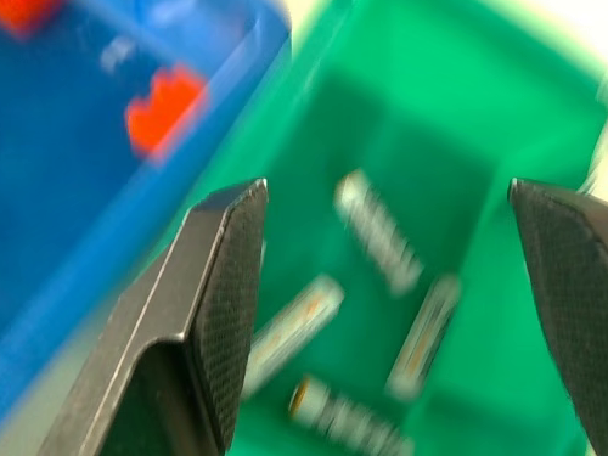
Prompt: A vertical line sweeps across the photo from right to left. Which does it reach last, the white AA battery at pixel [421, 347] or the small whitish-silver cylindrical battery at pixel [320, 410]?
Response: The small whitish-silver cylindrical battery

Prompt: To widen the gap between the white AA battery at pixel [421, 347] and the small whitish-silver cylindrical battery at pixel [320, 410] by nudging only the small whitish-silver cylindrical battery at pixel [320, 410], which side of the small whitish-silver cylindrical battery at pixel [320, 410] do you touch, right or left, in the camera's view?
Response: Right

